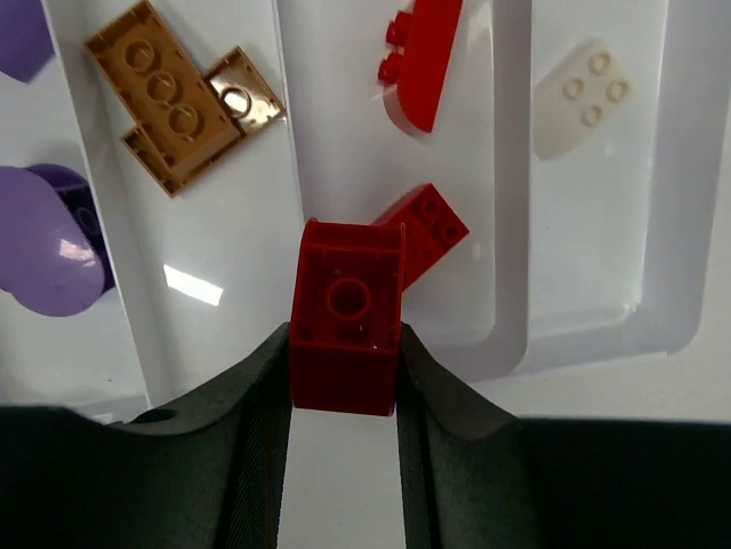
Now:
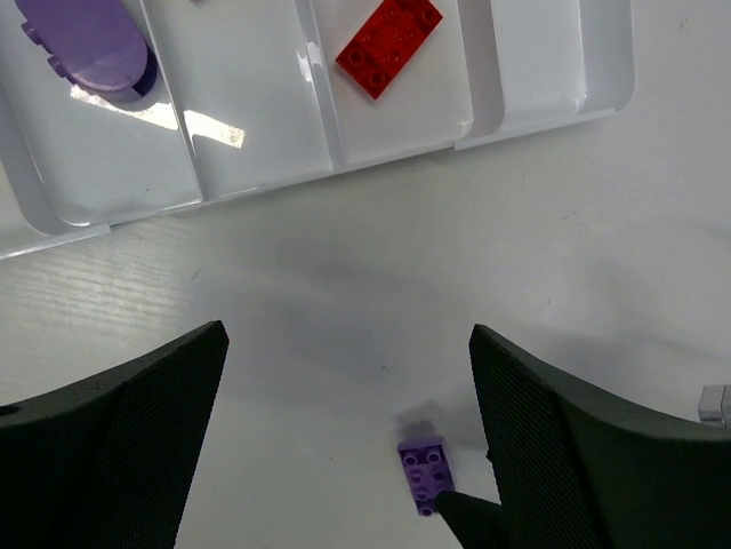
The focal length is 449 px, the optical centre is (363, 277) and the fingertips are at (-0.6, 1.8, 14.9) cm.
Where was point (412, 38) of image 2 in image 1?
[428, 254]
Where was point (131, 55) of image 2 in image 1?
[86, 277]
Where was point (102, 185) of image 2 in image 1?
[59, 373]
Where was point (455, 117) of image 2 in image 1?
[472, 321]
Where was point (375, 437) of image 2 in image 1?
out of view
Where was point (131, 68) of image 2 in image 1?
[85, 292]
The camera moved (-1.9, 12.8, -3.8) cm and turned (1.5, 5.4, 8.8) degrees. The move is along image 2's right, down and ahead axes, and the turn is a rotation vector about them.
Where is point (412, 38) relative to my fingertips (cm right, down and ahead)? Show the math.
Same point in image 1: (428, 254)
Lens distortion: small
Without the rotation = (428, 254) rotated by (-1.5, -5.4, -8.8) degrees = (382, 260)
Shift in y = 260 − 38 = 222 px
Pixels from centre = 260 − 277 = -17 px
Depth = (focal length × move down − pixels from centre × move ahead) ÷ shift = (449 × 12.8 − (-17) × (-3.8)) ÷ 222 = (5747.2 − 64.6) ÷ 222 = 5682.6 ÷ 222 = 25.6 cm
Right of the camera ≈ 2.8 cm
Down from the camera ≈ -13.8 cm
From the fingertips = (right, down, depth) − fingertips = (2.8, -13.8, 25.6) − (-0.6, 1.8, 14.9) = (3.4, -15.6, 10.7) cm
Between the fingers? no
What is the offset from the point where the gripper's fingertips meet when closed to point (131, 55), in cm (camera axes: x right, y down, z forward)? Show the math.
Same point in image 1: (86, 277)
Lens distortion: small
Without the rotation = (86, 277) rotated by (-1.5, -5.4, -8.8) degrees = (28, 338)
Shift in y = 338 − 55 = 283 px
Pixels from centre = 338 − 277 = 61 px
Depth = (focal length × move down − pixels from centre × move ahead) ÷ shift = (449 × 12.8 − 61 × (-3.8)) ÷ 283 = (5747.2 − (-231.8)) ÷ 283 = 5979 ÷ 283 = 21.1 cm
Right of the camera ≈ -11.1 cm
Down from the camera ≈ -10.6 cm
From the fingertips = (right, down, depth) − fingertips = (-11.1, -10.6, 21.1) − (-0.6, 1.8, 14.9) = (-10.5, -12.4, 6.2) cm
Between the fingers? no
